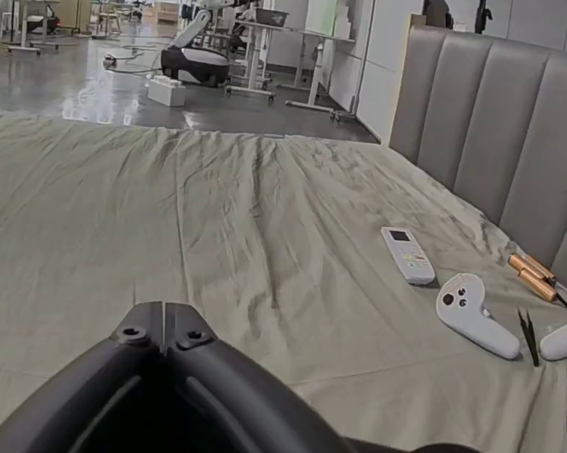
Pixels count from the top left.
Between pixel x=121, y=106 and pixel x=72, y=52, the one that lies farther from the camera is pixel x=72, y=52.
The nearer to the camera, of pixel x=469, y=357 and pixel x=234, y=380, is pixel x=234, y=380.
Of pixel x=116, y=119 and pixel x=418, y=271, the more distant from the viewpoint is pixel x=116, y=119.
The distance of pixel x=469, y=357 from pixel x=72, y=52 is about 5.58 m.
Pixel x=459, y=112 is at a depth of 0.86 m.
